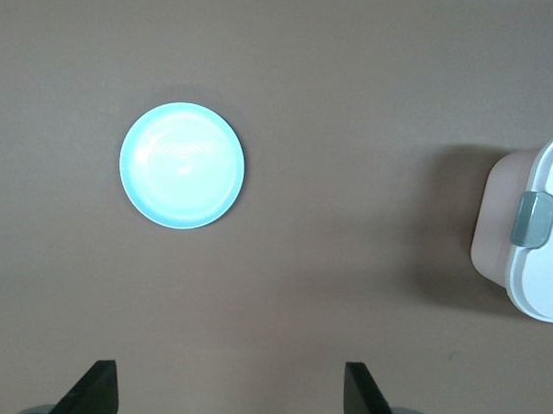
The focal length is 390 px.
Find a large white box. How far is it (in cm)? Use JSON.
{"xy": [543, 234], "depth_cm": 44.2}
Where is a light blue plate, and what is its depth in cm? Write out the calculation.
Location: (181, 166)
Endpoints: (119, 165), (245, 165)
Apparent size = 245 - 119 = 126 px
True size: about 18.8 cm
Distance = focal length * true size / apparent size = 390 * 18.8 / 126 = 58.2 cm
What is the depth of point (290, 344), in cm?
62.8
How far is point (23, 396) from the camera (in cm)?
64.9
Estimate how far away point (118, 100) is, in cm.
57.5
